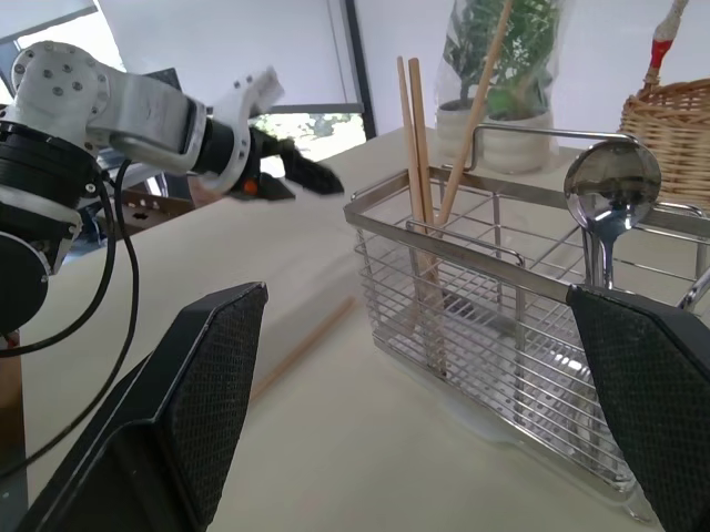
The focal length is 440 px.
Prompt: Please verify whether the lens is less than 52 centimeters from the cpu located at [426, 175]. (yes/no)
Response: Cpu not found

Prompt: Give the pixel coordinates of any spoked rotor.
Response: Not in view

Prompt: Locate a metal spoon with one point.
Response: [611, 184]

